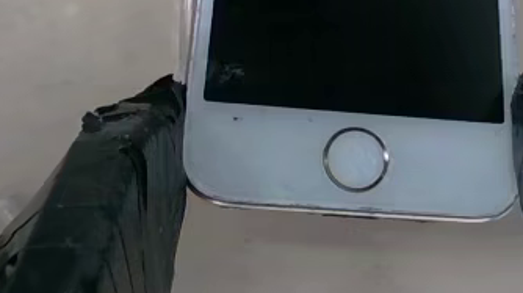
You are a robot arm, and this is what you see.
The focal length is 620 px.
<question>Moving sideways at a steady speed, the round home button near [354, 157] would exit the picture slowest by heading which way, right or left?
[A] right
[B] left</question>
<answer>[B]</answer>
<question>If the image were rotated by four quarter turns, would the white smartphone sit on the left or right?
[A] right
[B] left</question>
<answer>[A]</answer>
